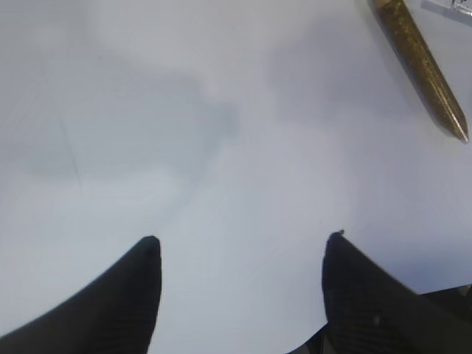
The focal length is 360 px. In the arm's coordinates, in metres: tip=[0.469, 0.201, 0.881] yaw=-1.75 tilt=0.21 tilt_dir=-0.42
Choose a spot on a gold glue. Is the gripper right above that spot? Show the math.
Gold glue: pixel (420, 66)
Spot straight below the gripper: (231, 185)
Error right in the image ≈ 0.112 m
Error up in the image ≈ 0.075 m
Image right, in the arm's axes = (cos(yaw), sin(yaw)) = (cos(-1.75), sin(-1.75)) = (-0.178, -0.984)
Image up, in the arm's axes = (-sin(yaw), cos(yaw)) = (0.984, -0.178)
Move = error right × image right + error up × image up = 0.112 × (-0.178, -0.984) + 0.075 × (0.984, -0.178) = (0.054, -0.124) m
New position = tip + move = (0.469, 0.201) + (0.054, -0.124) = (0.523, 0.077) m
Length of the move = √(0.054² + (-0.124)²) = 0.135 m
Lined up (within 0.02 m)? 0.135 ≥ 0.02, so no
